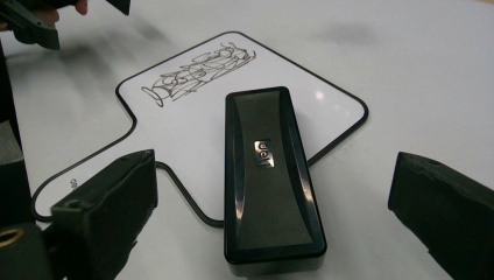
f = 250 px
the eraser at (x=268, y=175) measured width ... 4.7 cm
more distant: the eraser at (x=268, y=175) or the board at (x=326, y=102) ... the board
